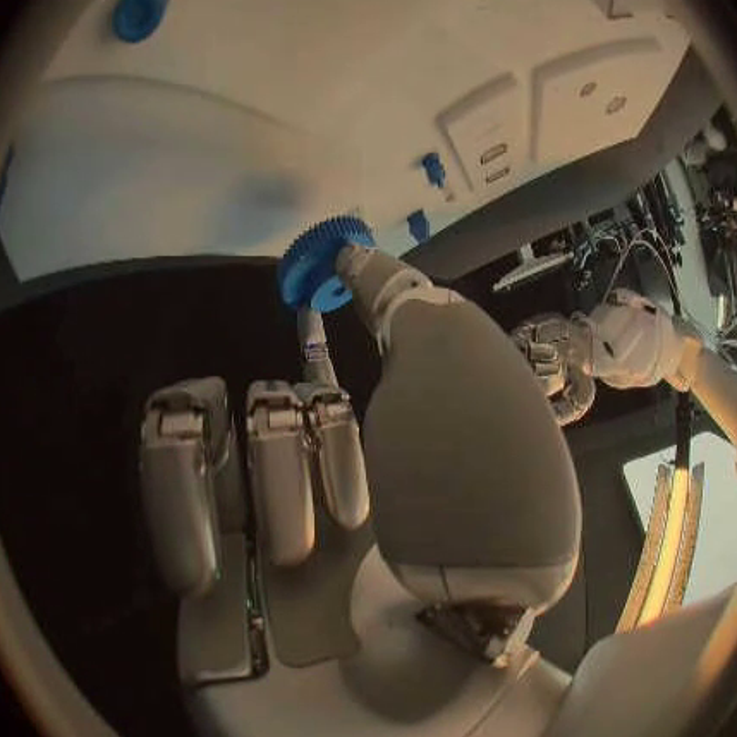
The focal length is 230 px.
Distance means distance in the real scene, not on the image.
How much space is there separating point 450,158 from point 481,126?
0.039 metres

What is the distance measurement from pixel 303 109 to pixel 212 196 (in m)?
0.065

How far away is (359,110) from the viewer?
0.087 meters

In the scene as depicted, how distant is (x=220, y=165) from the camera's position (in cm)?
8.4

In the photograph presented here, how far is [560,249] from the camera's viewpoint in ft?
3.581

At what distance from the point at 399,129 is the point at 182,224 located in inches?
5.41

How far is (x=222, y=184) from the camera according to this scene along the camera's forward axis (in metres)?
0.095

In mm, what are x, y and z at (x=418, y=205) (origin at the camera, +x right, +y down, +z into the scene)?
(48, -126, 199)

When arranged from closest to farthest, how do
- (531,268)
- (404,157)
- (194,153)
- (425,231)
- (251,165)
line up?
(194,153), (251,165), (404,157), (425,231), (531,268)

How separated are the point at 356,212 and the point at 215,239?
0.367ft

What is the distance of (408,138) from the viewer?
11.6 cm

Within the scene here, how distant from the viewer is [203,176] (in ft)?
0.273

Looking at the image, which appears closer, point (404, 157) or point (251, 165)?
point (251, 165)

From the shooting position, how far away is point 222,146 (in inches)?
2.95

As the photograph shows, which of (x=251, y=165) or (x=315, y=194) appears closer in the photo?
(x=251, y=165)

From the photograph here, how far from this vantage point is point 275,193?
0.401ft

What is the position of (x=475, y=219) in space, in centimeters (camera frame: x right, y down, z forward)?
(14.3, -16.1, 26.7)

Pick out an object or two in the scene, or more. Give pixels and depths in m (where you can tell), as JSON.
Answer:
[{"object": "board", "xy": [277, 121], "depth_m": 0.077}, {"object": "gear", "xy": [323, 261]}]
